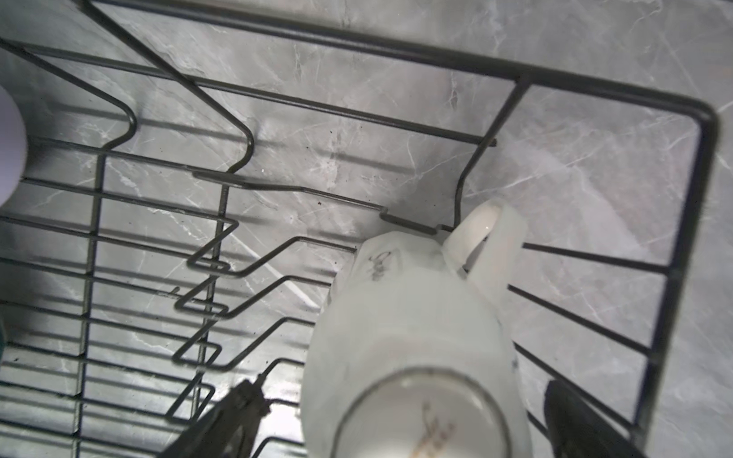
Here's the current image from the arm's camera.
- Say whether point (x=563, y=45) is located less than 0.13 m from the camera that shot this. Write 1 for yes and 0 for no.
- 0
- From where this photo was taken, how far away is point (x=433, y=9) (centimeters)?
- About 19.3 cm.
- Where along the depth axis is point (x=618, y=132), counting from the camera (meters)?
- About 0.186 m.
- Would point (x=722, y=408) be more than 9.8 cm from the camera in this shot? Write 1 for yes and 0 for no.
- 1
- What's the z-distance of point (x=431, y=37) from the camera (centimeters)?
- About 19.4 cm.
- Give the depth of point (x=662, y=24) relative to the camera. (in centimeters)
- About 17.7 cm.
